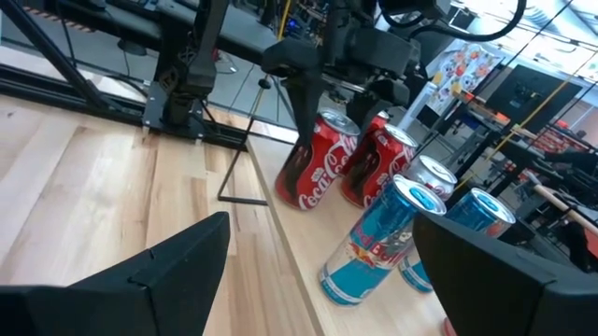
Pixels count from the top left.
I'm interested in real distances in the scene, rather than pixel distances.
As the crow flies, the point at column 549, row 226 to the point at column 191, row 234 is 2.98 m.
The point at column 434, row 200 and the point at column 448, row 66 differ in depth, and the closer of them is the point at column 434, row 200.
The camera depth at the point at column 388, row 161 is 0.42 m.
